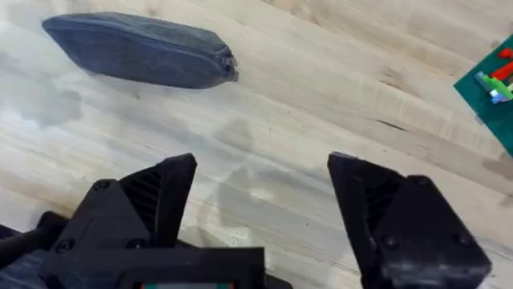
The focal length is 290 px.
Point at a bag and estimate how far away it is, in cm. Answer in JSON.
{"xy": [132, 47], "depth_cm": 36.1}
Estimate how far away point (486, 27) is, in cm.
47.5
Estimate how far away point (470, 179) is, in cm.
45.4
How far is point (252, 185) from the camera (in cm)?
43.5
